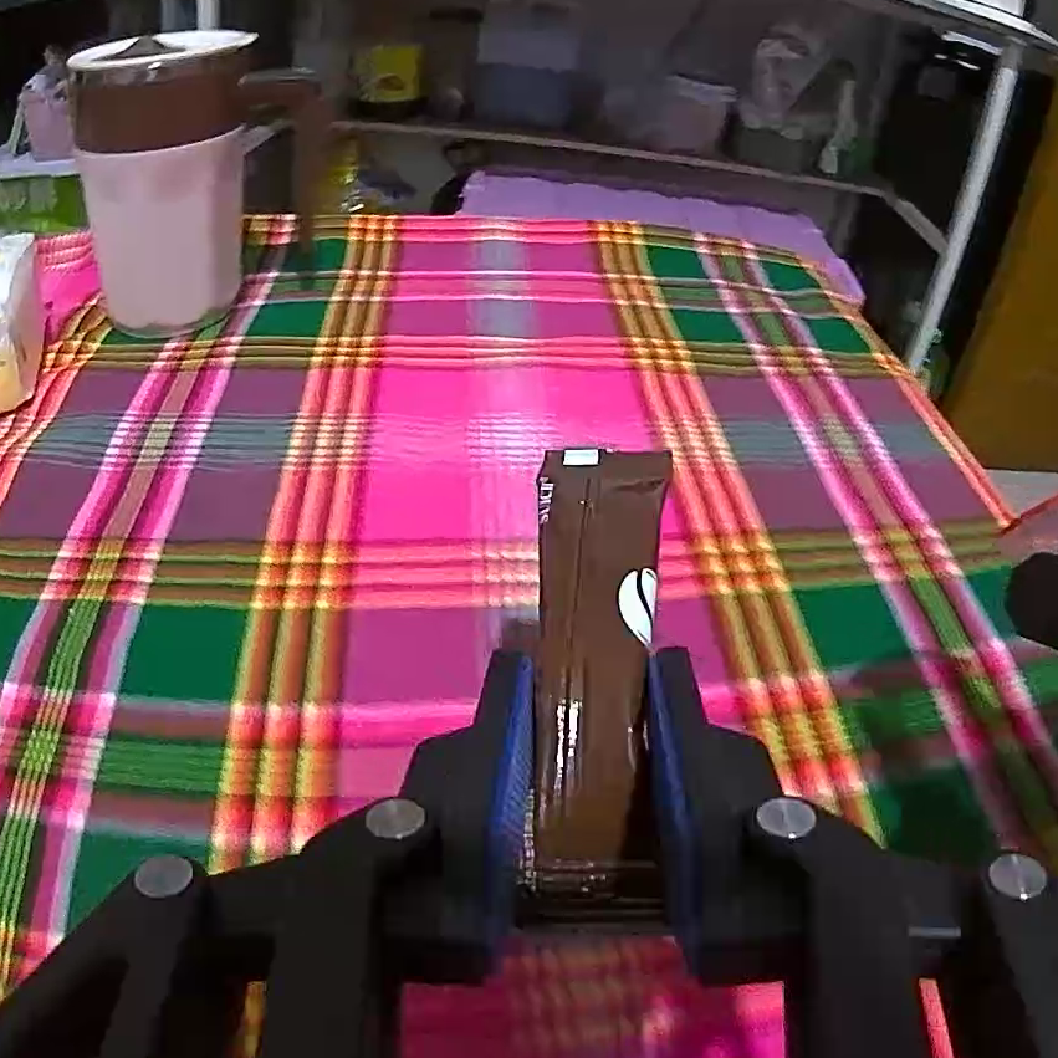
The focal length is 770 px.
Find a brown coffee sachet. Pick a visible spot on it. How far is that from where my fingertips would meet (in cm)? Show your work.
Where the fingertips would meet: pixel (593, 672), depth ≈ 13.1 cm
Brown coffee sachet: pixel (592, 834), depth ≈ 9.8 cm
Forward = object depth - fingertip depth = 9.8 - 13.1 = -3.3 cm
Right of the fingertips ≈ 0.0 cm
Down from the fingertips ≈ 1.5 cm
Total distance = √(forward² + right² + down²) = √((-3.3)² + 0.0² + 1.5²) = 3.6 cm
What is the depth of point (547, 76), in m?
1.051
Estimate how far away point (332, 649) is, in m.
0.205
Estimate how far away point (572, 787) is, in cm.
10.3
